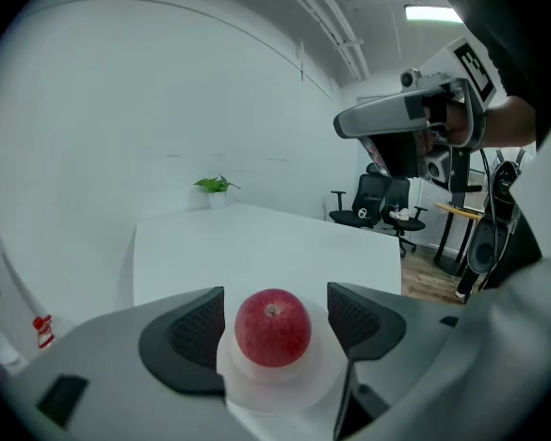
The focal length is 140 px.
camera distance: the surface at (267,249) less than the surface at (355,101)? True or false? True.
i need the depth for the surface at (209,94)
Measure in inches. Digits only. 24.9
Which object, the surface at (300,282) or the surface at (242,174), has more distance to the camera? surface at (242,174)
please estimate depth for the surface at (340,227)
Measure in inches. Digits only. 19.1
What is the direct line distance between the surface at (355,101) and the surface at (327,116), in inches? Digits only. 36.2
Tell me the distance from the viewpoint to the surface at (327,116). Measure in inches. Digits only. 66.2
